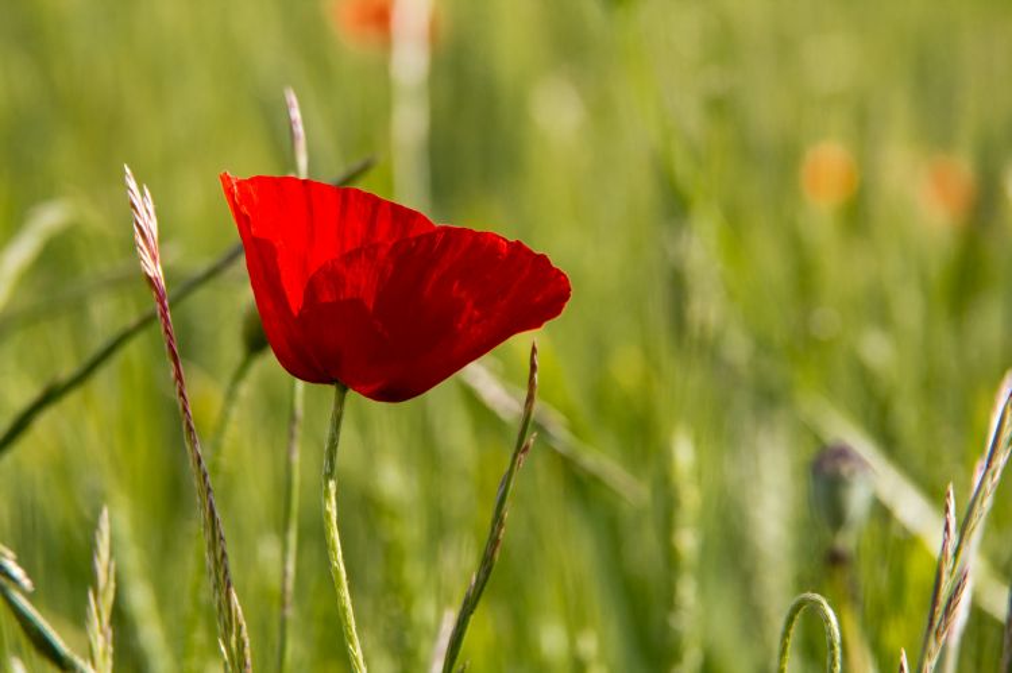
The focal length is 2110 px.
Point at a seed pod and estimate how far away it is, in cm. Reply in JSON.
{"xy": [842, 492], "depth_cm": 43.6}
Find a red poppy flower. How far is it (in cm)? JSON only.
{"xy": [381, 286], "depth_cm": 34.1}
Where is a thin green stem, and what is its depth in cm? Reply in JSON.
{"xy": [230, 407], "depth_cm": 39.6}
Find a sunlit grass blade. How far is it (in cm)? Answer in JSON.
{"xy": [553, 434], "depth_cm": 43.0}
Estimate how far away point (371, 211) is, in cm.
33.9
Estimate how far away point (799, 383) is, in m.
0.57
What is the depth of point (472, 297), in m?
0.34
